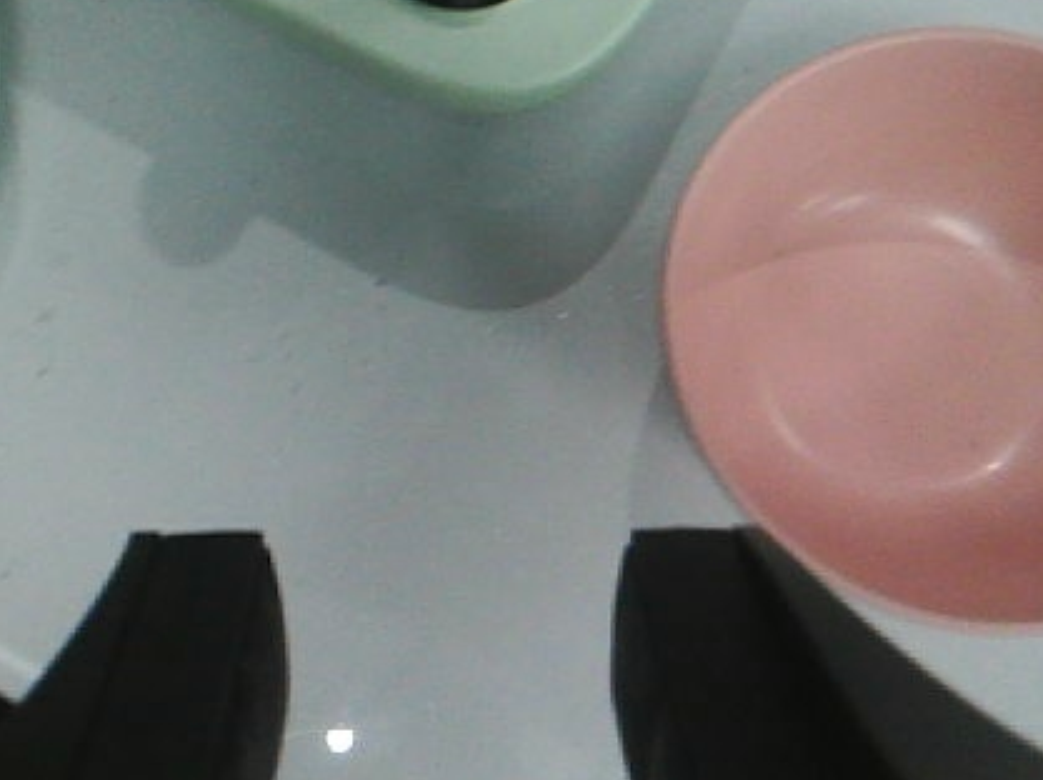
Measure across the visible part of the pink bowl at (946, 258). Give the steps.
Actual span ≈ 12.9 cm
Opposite edges: (945, 31), (945, 616)
Apparent span = 616 - 31 = 585 px
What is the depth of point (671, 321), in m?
0.287
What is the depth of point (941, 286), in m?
0.314
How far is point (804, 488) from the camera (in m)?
0.310
